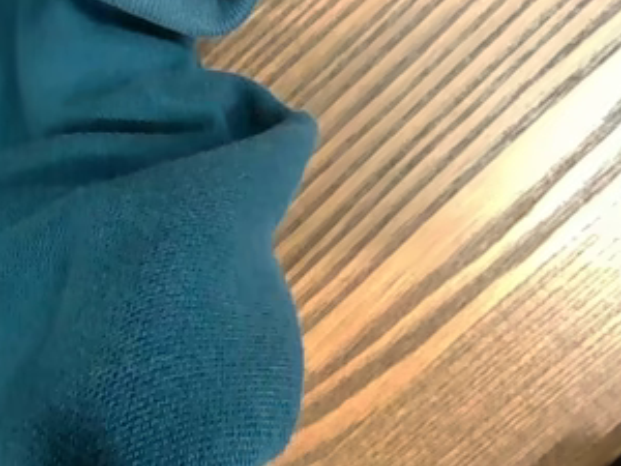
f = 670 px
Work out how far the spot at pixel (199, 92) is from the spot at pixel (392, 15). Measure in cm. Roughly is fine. 8
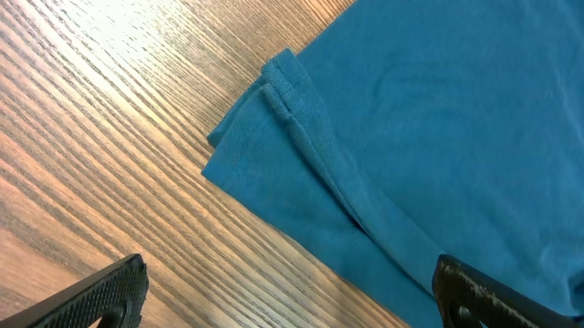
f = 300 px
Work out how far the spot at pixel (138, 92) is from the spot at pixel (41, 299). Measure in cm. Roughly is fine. 14
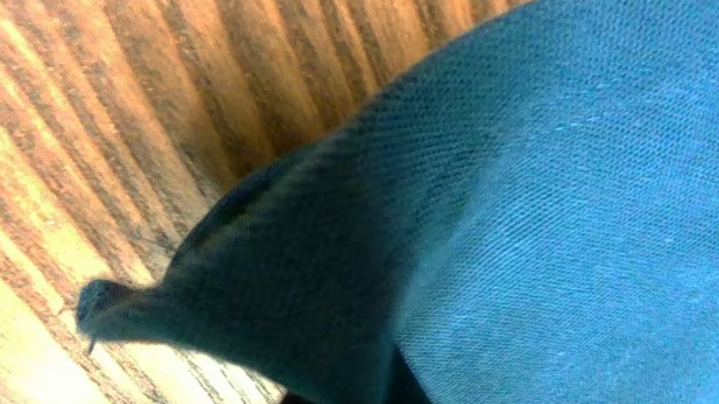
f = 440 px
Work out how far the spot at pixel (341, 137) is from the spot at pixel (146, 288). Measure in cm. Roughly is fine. 5
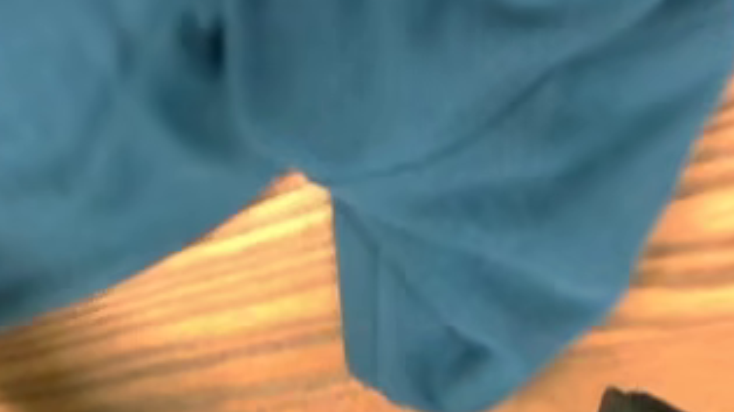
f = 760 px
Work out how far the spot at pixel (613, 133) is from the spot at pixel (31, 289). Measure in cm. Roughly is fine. 27
